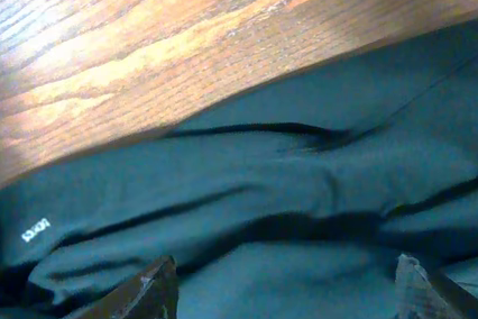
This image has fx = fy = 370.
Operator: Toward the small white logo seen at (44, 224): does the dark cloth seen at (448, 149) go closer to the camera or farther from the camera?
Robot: Farther
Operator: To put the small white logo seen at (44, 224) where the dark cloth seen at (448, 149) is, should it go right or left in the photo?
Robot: Right
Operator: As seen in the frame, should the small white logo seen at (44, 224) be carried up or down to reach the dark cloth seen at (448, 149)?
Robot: Up
